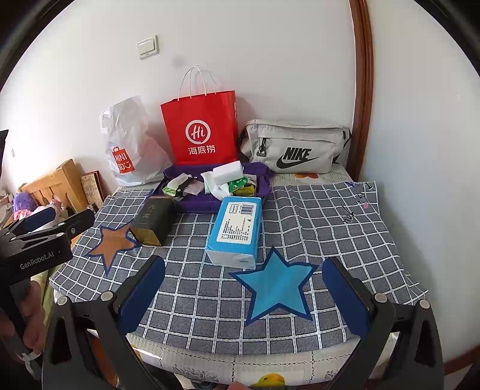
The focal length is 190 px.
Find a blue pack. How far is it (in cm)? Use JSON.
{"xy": [232, 244], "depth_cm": 33.2}
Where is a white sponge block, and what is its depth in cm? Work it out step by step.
Location: (232, 171)
Opposite edges: (212, 178), (242, 167)
Size in the image = √((242 − 212)² + (178 − 167)²) = 32 px
Physical size ≈ 8.7 cm
Distance from the camera = focal length × physical size / size in the image = 190 × 8.7 / 32 = 51.7 cm
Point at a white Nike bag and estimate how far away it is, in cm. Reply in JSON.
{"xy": [289, 148], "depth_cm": 56.3}
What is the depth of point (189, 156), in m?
0.623
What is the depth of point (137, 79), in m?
0.522
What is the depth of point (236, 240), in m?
0.337
